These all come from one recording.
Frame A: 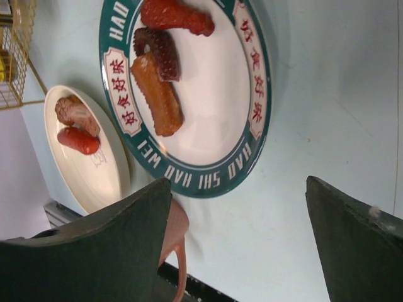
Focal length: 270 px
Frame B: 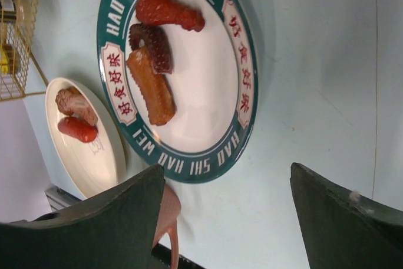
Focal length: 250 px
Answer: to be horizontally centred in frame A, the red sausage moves right.
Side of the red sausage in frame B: left.
